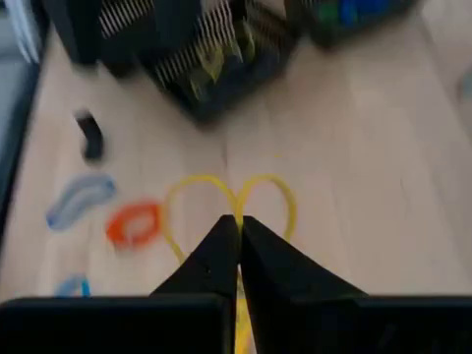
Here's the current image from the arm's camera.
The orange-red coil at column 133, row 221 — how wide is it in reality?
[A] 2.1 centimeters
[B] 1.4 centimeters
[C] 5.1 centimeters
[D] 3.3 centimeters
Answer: [C] 5.1 centimeters
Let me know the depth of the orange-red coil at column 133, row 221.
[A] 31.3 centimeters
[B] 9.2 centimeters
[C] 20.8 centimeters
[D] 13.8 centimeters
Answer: [A] 31.3 centimeters
